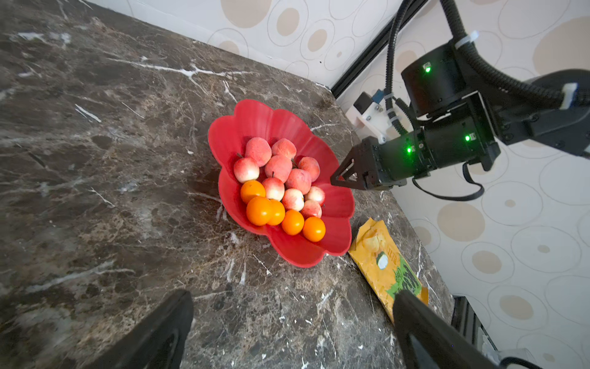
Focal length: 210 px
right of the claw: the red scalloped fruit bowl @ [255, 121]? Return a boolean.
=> False
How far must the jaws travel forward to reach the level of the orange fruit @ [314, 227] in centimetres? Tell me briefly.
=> Approx. 17.6 cm.
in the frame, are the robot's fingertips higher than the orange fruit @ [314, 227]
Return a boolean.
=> False.
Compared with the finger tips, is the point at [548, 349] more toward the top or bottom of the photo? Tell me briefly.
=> The point at [548, 349] is closer to the bottom edge than the finger tips.
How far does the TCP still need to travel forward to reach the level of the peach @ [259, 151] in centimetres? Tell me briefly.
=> Close to 22.8 cm.
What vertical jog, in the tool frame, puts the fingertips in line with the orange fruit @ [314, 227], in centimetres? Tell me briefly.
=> It's 9.8 cm down in the gripper's frame.
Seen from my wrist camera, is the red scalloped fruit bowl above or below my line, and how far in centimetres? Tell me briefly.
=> That's 2.3 cm up, gripper frame.
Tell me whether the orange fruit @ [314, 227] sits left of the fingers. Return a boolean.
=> False
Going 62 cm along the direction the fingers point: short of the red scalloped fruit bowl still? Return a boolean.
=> False
